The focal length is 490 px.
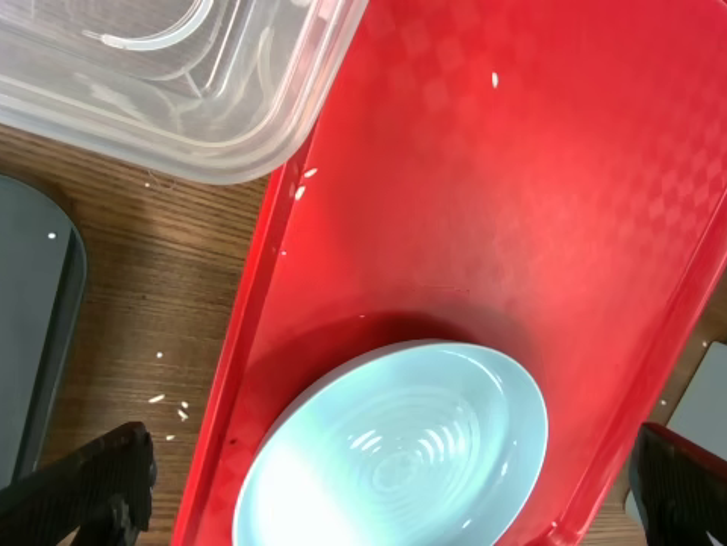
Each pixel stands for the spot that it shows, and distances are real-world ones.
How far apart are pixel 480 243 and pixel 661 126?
128mm

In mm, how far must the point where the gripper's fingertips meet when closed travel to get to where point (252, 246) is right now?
136

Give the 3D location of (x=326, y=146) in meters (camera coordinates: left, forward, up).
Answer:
(0.015, 0.206, 0.053)

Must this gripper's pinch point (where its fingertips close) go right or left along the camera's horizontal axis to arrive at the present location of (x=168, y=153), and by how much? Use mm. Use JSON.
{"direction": "left", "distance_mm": 42}

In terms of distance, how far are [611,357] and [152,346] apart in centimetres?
28.0

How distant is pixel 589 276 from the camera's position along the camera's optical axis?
0.940 feet

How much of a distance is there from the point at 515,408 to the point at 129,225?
22.1 centimetres

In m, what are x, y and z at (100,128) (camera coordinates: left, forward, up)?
(0.047, 0.090, 0.026)

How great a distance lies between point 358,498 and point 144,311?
0.159 m

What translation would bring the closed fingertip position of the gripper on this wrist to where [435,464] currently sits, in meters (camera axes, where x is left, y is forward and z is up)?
(-0.038, 0.196, -0.081)

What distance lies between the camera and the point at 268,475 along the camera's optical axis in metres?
0.250

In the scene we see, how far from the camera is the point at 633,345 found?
1.067 feet

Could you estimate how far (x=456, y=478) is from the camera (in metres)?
0.301

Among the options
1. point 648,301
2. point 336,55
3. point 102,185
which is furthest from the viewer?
point 648,301

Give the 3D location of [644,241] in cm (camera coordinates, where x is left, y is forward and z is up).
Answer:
(-17.5, 29.3, 1.9)

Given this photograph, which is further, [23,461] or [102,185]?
[23,461]

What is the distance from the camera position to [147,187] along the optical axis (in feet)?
0.627

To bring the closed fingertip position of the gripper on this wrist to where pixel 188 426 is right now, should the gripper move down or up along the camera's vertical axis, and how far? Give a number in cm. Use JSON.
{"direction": "down", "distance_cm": 3.7}

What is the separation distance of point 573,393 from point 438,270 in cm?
15.0

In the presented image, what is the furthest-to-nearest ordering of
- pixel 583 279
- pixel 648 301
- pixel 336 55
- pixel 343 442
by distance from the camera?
pixel 648 301, pixel 583 279, pixel 343 442, pixel 336 55

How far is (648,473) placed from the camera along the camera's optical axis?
0.086 metres

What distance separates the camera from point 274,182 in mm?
201

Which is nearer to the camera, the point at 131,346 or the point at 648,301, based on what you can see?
the point at 131,346

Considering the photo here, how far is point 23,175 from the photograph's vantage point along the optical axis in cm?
17.7

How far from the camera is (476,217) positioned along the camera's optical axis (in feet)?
0.799

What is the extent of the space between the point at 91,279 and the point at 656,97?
28.9 centimetres

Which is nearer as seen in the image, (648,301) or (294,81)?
(294,81)
